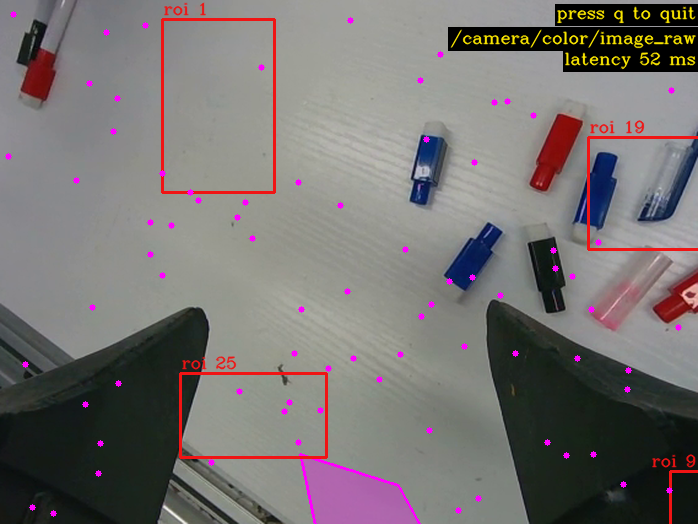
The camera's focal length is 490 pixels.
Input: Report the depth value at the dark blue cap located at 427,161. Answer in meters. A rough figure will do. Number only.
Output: 0.23
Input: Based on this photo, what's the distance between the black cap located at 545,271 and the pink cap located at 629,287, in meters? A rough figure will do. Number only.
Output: 0.04
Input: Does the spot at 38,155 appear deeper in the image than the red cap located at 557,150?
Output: yes
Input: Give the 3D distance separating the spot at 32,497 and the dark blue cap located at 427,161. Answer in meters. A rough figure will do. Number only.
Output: 0.20
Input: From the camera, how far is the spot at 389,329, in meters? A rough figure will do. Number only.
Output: 0.25
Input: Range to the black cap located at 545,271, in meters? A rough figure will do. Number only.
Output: 0.21
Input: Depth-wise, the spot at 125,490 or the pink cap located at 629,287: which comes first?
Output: spot at 125,490
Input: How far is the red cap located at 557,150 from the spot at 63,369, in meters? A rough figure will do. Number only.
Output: 0.20
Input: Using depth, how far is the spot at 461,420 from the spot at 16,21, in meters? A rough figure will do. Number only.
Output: 0.42
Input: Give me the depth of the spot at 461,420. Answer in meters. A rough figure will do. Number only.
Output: 0.24
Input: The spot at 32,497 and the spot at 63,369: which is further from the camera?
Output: spot at 63,369
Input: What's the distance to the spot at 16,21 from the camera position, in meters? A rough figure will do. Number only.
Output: 0.36
